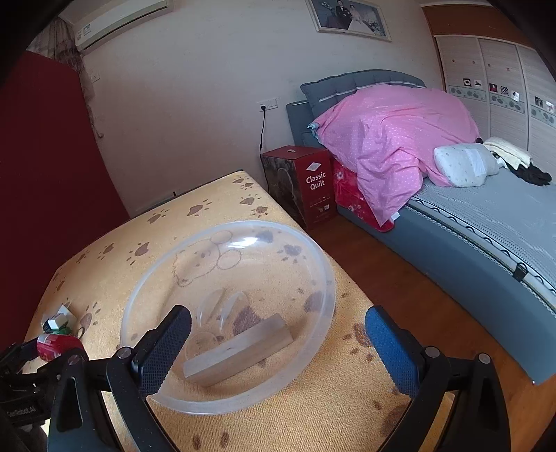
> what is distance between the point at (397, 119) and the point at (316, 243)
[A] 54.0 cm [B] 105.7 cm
[B]
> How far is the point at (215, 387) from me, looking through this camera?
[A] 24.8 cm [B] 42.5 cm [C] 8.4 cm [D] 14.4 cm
[D]
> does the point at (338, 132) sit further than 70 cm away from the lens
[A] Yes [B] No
[A]
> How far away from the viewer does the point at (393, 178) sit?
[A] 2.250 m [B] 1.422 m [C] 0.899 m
[C]
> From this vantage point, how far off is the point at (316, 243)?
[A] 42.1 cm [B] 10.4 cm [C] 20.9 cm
[C]
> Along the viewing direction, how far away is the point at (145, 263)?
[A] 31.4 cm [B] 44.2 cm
[A]
